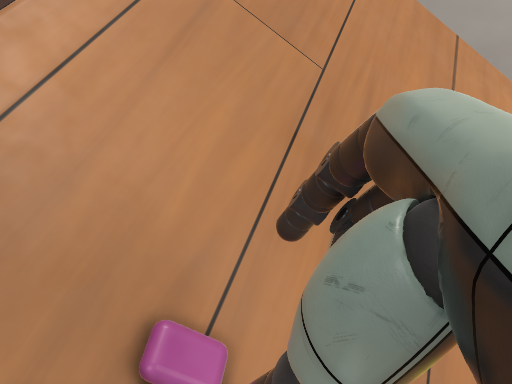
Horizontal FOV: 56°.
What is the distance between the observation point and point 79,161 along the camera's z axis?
0.860ft

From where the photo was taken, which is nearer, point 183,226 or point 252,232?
point 183,226

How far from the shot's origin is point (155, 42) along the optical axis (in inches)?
13.29

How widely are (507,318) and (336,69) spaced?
40.3 centimetres

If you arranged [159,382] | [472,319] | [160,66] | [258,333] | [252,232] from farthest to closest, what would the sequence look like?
[160,66], [252,232], [258,333], [159,382], [472,319]

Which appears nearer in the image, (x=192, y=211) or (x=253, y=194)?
(x=192, y=211)

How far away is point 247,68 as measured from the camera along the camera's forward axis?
0.376m

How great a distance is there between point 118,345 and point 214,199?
105 millimetres

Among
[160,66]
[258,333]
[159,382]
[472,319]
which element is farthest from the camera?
[160,66]

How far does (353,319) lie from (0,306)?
17.7 cm

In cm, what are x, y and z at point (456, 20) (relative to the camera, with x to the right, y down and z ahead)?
(54.8, -46.9, 131.6)

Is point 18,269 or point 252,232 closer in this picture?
point 18,269

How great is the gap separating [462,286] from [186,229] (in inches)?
8.54

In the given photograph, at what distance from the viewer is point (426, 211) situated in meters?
0.088

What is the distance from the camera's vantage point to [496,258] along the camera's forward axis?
6.6 cm

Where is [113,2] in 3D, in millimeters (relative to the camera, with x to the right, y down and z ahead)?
(-99, -132, 336)

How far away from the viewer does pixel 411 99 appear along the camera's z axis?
0.394ft

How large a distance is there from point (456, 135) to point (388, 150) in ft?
0.073

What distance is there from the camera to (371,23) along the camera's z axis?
0.524 m

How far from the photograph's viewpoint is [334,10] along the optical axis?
1.625 feet

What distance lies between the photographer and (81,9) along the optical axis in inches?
12.48

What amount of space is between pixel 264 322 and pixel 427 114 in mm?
191

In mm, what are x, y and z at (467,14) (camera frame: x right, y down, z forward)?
(569, -478, 1296)
